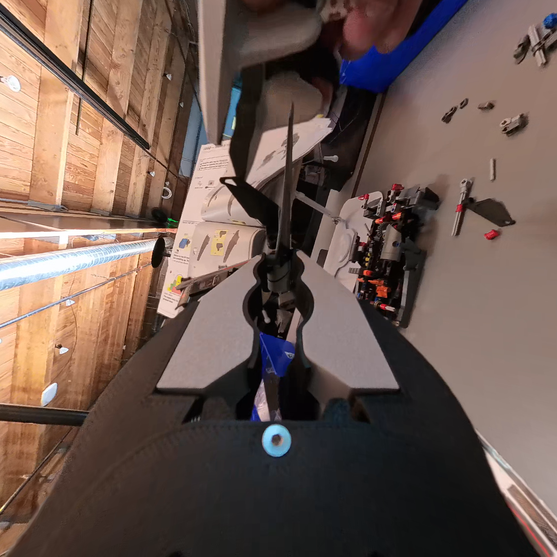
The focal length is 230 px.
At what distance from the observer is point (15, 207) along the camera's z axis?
2.39 m

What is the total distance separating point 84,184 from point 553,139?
5.04 meters

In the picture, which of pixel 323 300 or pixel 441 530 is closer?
pixel 441 530

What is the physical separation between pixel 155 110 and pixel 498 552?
6.71 meters

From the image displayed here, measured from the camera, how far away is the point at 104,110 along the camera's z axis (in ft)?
10.03

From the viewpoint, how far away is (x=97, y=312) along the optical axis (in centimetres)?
436.2

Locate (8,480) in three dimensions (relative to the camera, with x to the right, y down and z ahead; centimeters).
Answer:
(-399.2, 299.1, 346.0)

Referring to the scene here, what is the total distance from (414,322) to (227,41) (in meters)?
0.31

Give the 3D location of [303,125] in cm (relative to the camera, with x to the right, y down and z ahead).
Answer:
(4.7, -28.6, 43.6)

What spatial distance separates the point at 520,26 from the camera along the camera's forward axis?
9.61 inches

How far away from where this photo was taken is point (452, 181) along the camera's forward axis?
0.28 meters

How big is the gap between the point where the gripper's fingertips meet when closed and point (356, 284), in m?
0.30

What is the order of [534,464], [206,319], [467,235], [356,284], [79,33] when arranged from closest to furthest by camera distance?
[206,319] < [534,464] < [467,235] < [356,284] < [79,33]

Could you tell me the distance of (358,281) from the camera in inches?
15.79

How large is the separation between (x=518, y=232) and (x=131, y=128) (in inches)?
200.20

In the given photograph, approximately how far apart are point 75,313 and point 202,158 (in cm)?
508.0

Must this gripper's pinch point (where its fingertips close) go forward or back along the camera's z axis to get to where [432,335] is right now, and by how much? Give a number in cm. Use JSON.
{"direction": "forward", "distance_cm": 10.7}

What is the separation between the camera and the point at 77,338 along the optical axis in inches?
170.82

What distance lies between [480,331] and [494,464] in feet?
0.34

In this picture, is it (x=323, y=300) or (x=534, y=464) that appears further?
(x=534, y=464)

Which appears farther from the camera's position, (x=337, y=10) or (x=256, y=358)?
(x=337, y=10)

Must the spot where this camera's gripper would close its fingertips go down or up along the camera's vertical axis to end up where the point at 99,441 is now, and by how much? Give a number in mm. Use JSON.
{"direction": "down", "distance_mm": 52}

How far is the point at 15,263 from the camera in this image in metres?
1.97

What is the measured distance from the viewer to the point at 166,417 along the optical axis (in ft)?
0.19

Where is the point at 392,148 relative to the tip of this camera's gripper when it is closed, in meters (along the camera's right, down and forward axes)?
(0.206, -0.220, 0.271)

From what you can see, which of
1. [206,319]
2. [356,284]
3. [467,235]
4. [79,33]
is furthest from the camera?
[79,33]

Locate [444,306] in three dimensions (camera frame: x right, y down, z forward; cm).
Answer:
(18.0, 3.0, 25.4)
